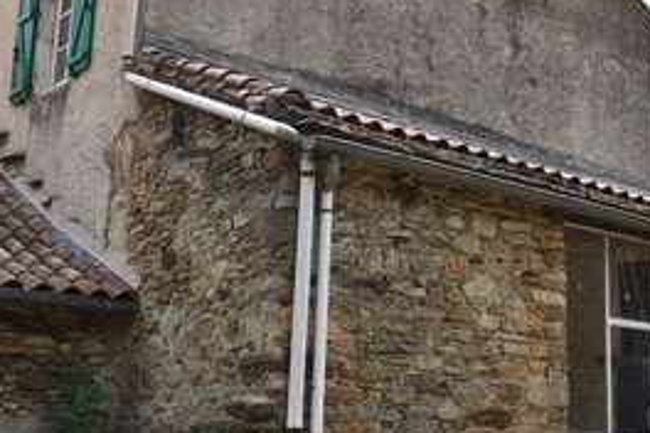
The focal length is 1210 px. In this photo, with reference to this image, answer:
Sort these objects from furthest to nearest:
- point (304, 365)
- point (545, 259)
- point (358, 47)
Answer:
1. point (358, 47)
2. point (545, 259)
3. point (304, 365)

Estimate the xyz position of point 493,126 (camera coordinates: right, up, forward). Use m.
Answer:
(1.80, 0.96, 12.89)

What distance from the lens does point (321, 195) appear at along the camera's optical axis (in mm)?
8335

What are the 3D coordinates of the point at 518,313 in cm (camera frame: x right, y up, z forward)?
(150, -75, 943)

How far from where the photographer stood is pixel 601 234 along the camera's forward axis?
1047 centimetres

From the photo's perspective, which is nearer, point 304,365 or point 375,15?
point 304,365

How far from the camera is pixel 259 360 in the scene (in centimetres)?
828

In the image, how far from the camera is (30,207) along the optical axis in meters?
11.5

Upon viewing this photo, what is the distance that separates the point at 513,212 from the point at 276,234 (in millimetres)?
2126

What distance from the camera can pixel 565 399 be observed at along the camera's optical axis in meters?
9.59

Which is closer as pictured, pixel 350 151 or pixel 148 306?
pixel 350 151

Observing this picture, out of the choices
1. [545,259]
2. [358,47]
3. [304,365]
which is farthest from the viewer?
[358,47]

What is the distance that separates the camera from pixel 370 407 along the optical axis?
8.45 m

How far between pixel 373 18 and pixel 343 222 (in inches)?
162

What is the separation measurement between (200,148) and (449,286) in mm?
2195

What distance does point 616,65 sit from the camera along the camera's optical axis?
1428 cm

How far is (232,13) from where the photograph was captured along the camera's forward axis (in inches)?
436

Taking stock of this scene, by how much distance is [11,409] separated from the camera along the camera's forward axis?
9688mm

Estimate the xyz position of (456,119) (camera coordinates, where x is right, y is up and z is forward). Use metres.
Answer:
(1.37, 1.01, 12.58)

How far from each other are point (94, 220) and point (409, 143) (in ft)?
11.1

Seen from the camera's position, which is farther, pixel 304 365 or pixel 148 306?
pixel 148 306

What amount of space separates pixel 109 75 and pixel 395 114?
2904 mm

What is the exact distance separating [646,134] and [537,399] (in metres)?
5.99
